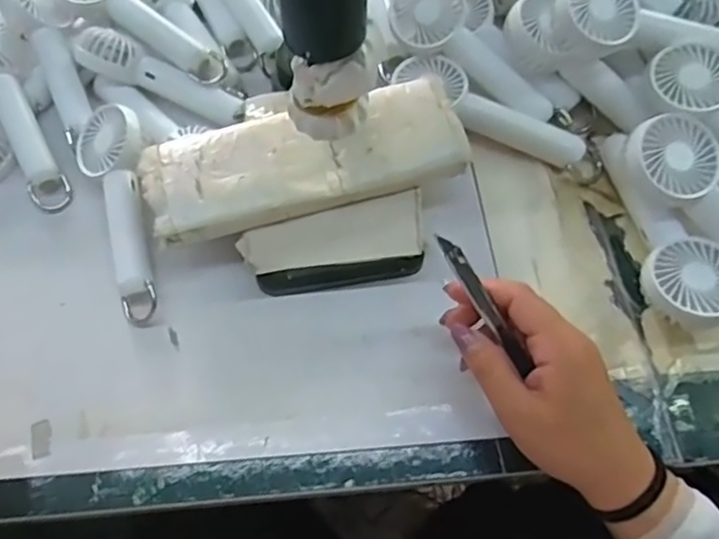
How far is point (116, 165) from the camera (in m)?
0.438
